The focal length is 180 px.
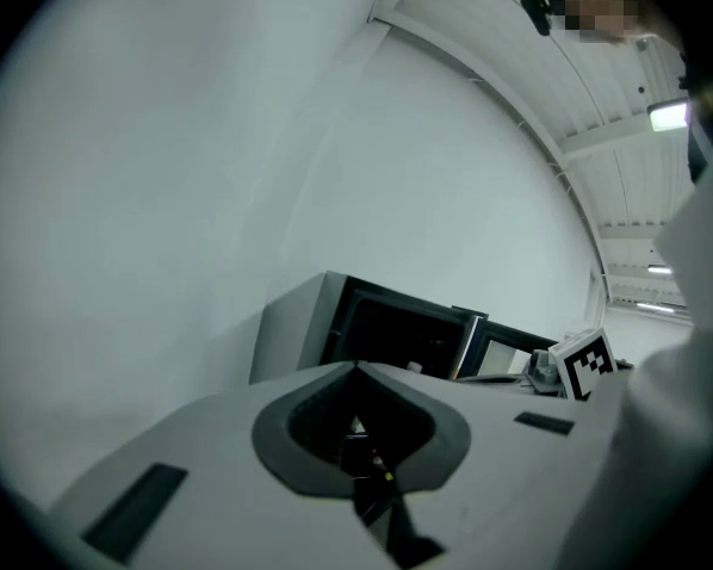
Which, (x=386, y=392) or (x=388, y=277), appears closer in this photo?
(x=386, y=392)

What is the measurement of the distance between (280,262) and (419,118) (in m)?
0.95

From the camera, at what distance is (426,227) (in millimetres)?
742

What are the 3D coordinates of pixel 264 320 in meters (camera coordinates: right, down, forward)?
(-0.348, 0.136, 0.631)

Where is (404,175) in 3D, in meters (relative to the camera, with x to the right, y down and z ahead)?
(0.211, -0.469, 0.688)

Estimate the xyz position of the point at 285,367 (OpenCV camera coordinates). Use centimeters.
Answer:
(-28.7, 34.2, 67.5)

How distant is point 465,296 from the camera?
0.85 meters

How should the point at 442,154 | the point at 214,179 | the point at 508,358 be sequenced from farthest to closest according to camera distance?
the point at 442,154, the point at 508,358, the point at 214,179

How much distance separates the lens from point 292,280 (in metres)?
0.64

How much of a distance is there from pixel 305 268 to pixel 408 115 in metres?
0.89

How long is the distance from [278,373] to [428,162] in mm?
1149

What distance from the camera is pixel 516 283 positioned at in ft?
3.16

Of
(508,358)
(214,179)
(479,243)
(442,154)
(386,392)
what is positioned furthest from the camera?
(479,243)

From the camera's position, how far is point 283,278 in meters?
0.63

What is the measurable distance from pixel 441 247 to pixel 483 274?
331 millimetres

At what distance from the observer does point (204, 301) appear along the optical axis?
42.3 cm

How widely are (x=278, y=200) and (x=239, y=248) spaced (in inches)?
8.01

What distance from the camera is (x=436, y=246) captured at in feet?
2.52

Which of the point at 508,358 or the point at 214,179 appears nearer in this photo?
the point at 214,179

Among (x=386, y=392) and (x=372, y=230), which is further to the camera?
(x=372, y=230)

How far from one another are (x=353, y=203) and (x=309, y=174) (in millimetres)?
201

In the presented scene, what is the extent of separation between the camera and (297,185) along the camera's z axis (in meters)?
0.54

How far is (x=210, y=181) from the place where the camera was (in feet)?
0.92
